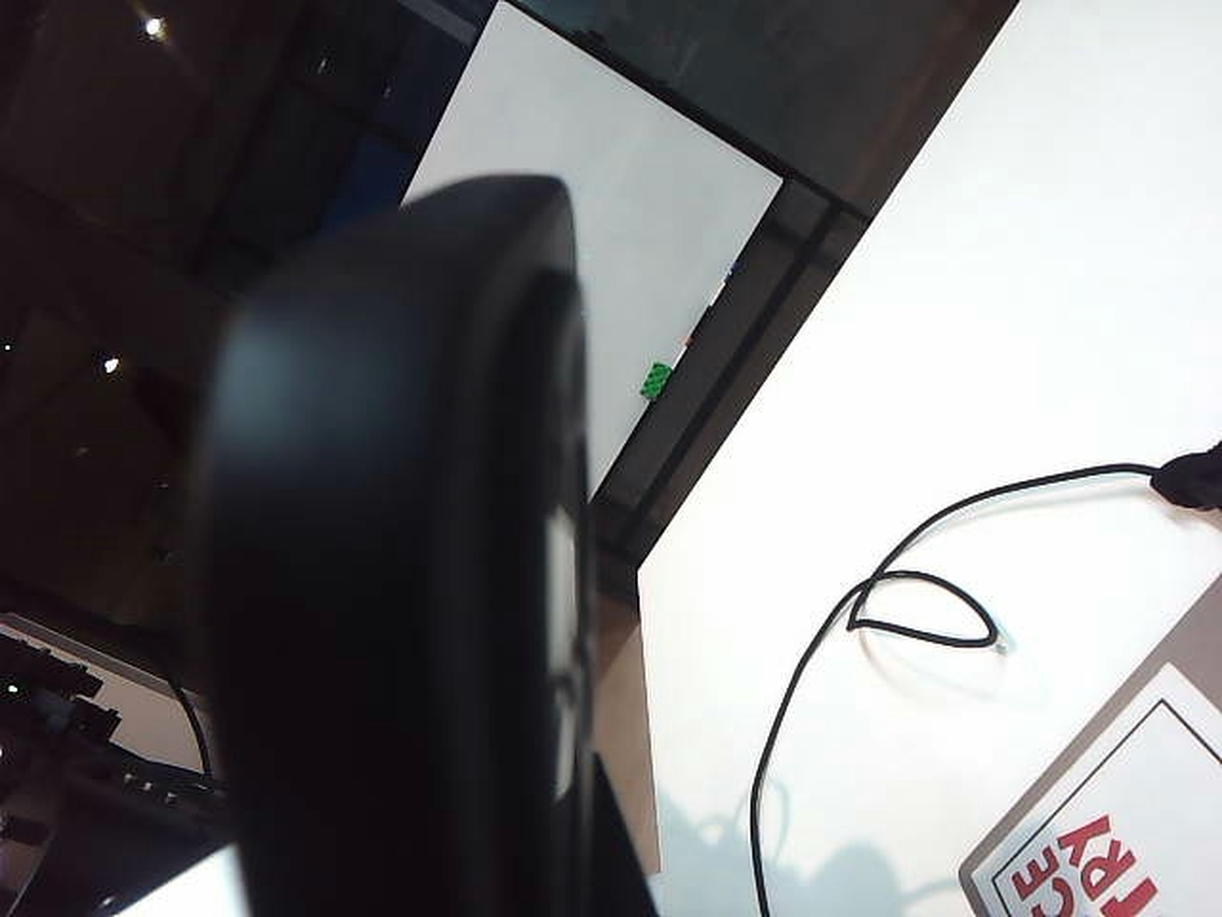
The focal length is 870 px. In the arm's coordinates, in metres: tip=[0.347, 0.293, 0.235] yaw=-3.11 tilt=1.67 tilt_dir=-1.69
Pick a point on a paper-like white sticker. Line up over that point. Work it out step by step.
Paper-like white sticker: at (1121, 841)
Going straight down, the gripper lands: below the image
Gap right in the image ≈ -0.013 m
Gap up in the image ≈ 0.109 m
Image right, in the arm's axes = (cos(yaw), sin(yaw)) = (cos(-3.11), sin(-3.11)) = (-1.000, -0.032)
Image up, in the arm's axes = (-sin(yaw), cos(yaw)) = (0.032, -1.000)
Move = gap right * image right + gap up * image up = -0.013 * (-1.000, -0.032) + 0.109 * (0.032, -1.000) = (0.016, -0.109) m
Target = tip + move = (0.347, 0.293) + (0.016, -0.109) = (0.363, 0.184) m
Distance to move = sqrt(0.016^2 + (-0.109)^2) = 0.110 m
Already lined up (within 0.02 m)? 0.110 >= 0.02, so no
